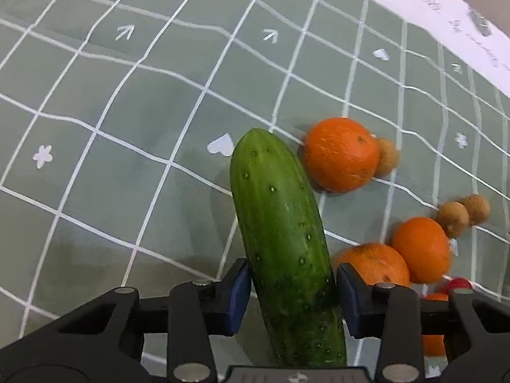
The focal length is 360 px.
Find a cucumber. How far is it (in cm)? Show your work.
Position in the image: (275, 204)
Endpoints: (248, 259), (325, 241)
Size in pixels = sqrt((325 - 248)**2 + (259 - 241)**2) = 79 px
Physical size ~ 3.2 cm
Depth = focal length * physical size / size in pixels = 360 * 3.2 / 79 = 14.6 cm
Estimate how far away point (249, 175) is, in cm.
13.8
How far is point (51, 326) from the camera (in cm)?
6.6
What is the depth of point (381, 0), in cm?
32.6
